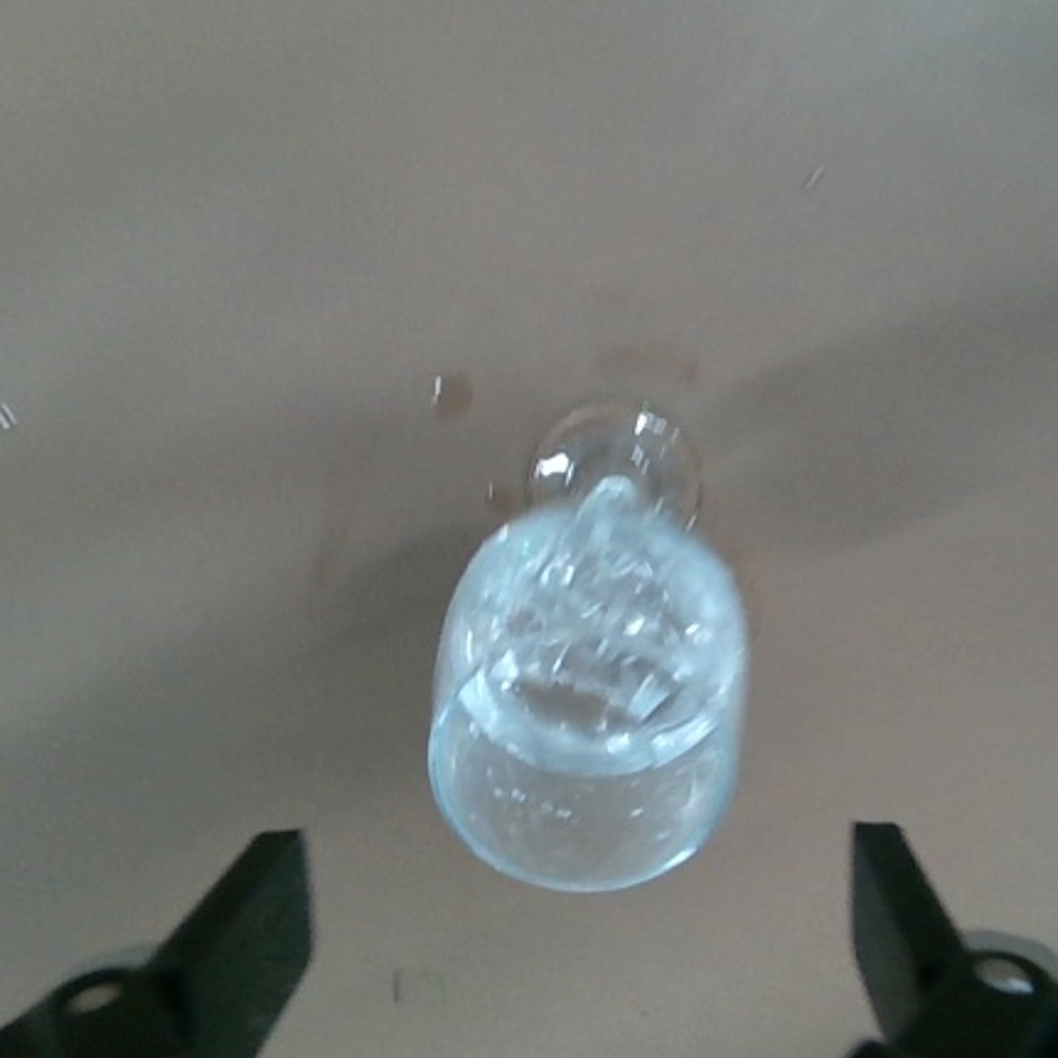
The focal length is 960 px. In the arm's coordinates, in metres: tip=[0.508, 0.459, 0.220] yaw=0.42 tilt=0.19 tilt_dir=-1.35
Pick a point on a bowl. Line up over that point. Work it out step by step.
Bowl: at (581, 756)
Going straight down, the gripper lands at: (610, 648)
Gap right in the picture: about -0.007 m
Gap up in the picture: about -0.022 m
Picture right, in the arm's axes = (cos(yaw), sin(yaw)) = (cos(0.42), sin(0.42)) = (0.913, 0.408)
Picture up, in the arm's axes = (-sin(yaw), cos(yaw)) = (-0.408, 0.913)
Move = gap right * picture right + gap up * picture up = -0.007 * (0.913, 0.408) + (-0.022) * (-0.408, 0.913) = (0.003, -0.023) m
New position = tip + move = (0.508, 0.459) + (0.003, -0.023) = (0.511, 0.436) m
Distance to move = sqrt(0.003^2 + (-0.023)^2) = 0.023 m
Already lined up (within 0.02 m)? 0.023 >= 0.02, so no
